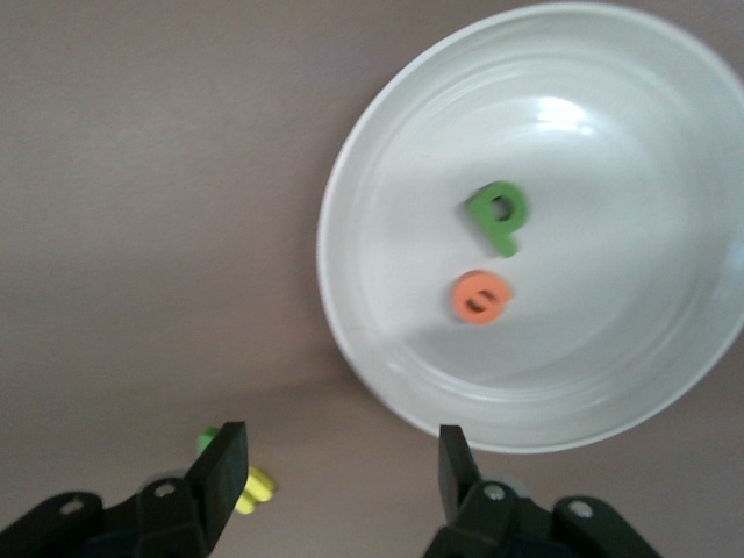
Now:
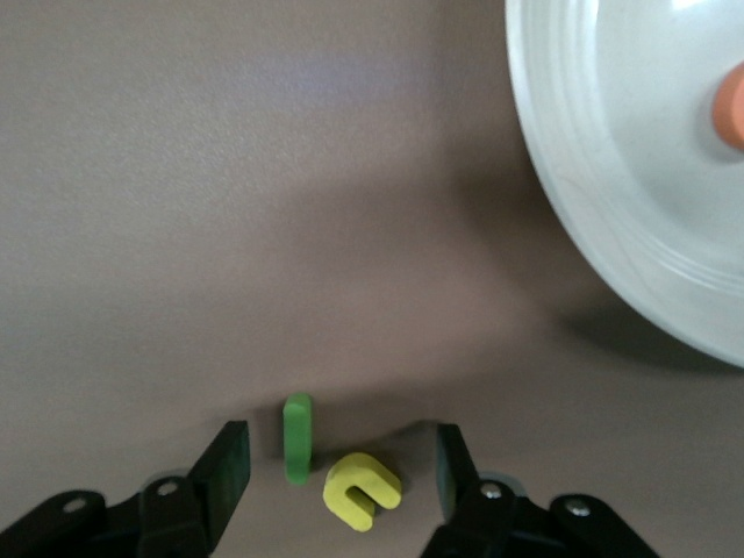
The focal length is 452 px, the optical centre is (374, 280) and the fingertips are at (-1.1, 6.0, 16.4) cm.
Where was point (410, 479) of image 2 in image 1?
[279, 483]
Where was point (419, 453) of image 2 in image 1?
[282, 468]
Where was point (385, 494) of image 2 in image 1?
[261, 492]
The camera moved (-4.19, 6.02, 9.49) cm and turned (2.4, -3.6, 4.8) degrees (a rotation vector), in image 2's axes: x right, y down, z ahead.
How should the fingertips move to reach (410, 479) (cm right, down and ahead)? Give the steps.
Same point in image 1: (279, 483)
Lens distortion: small
With the camera's turn undone = (279, 483) rotated by (-2.4, 3.6, -4.8) degrees = (325, 510)
Shift in x = 325 - 410 = -85 px
Pixels from centre = 325 - 374 = -49 px
Depth = (focal length · move right - pixels from centre · move ahead) / shift = (452 · (-4.19) - (-49) · 9.49) / (-85) = (-1893.88 - (-465.01)) / (-85) = -1428.87 / (-85) = 16.8 cm
Right of the camera = (x - centre x) · depth / focal length = (410 - 374) · 16.8 / 452 = 1.3 cm
Down from the camera = (y - centre y) · depth / focal length = (479 - 280) · 16.8 / 452 = 7.4 cm
From the fingertips = (right, down, depth) - fingertips = (1.3, 7.4, 16.8) - (-1.1, 6.0, 16.4) = (2.4, 1.4, 0.4) cm
Would closing now pinch that exact spot? maybe
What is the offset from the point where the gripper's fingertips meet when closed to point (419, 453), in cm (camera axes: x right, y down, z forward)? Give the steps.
Same point in image 1: (282, 468)
Lens distortion: small
With the camera's turn undone = (282, 468) rotated by (-2.4, 3.6, -4.8) degrees = (327, 495)
Shift in x = 327 - 419 = -92 px
Pixels from centre = 327 - 374 = -47 px
Depth = (focal length · move right - pixels from centre · move ahead) / shift = (452 · (-4.19) - (-47) · 9.49) / (-92) = (-1893.88 - (-446.03)) / (-92) = -1447.85 / (-92) = 15.7 cm
Right of the camera = (x - centre x) · depth / focal length = (419 - 374) · 15.7 / 452 = 1.6 cm
Down from the camera = (y - centre y) · depth / focal length = (453 - 280) · 15.7 / 452 = 6.0 cm
From the fingertips = (right, down, depth) - fingertips = (1.6, 6.0, 15.7) - (-1.1, 6.0, 16.4) = (2.7, 0.0, -0.7) cm
Would closing now pinch that exact spot? maybe
